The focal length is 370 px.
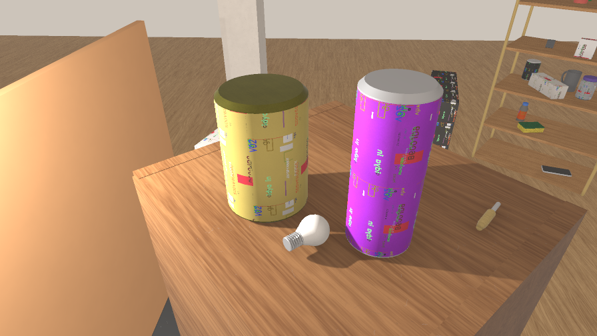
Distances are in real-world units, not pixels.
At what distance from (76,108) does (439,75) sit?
77.3cm

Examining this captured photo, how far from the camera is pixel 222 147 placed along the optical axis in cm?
30.0

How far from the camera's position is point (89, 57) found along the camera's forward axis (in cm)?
76.3

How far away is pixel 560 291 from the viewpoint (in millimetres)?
1505

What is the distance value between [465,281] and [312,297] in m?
0.112

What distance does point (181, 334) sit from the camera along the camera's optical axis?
1.707 ft

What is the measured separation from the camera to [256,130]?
26.9cm

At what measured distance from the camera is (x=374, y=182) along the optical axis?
0.819 ft

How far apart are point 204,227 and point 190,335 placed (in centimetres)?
21.6

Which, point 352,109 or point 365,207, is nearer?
point 365,207

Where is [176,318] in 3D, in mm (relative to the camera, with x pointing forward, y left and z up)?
(499, 163, -201)

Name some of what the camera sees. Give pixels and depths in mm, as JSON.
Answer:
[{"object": "bulb", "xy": [308, 233], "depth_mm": 285}, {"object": "can", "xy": [264, 145], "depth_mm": 276}, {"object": "plug", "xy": [487, 217], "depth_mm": 316}]

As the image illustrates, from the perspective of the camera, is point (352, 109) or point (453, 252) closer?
point (453, 252)

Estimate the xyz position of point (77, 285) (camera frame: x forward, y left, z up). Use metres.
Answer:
(0.748, 0.443, -0.234)

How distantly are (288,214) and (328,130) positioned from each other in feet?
0.582

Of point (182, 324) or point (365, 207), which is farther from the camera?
point (182, 324)

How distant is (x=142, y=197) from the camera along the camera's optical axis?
37.7 centimetres

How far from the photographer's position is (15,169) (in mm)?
587
